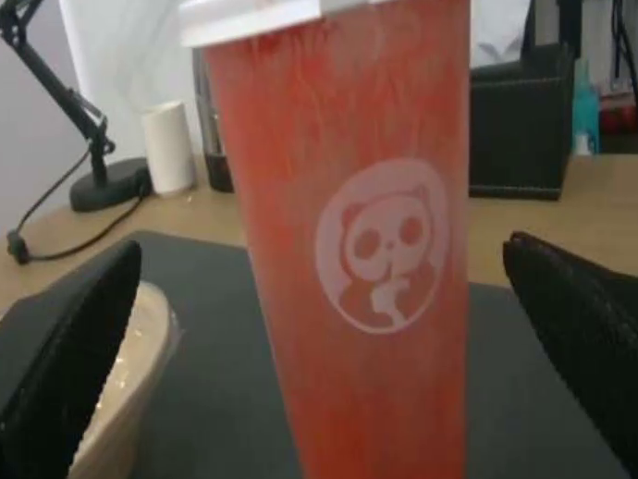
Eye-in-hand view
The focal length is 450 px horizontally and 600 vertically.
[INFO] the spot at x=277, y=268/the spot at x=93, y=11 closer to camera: spot at x=277, y=268
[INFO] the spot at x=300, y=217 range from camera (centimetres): 12.2
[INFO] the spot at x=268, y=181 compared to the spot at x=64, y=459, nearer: spot at x=64, y=459
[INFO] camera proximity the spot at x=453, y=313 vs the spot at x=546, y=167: spot at x=453, y=313
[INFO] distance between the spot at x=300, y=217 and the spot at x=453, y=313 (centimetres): 5.7
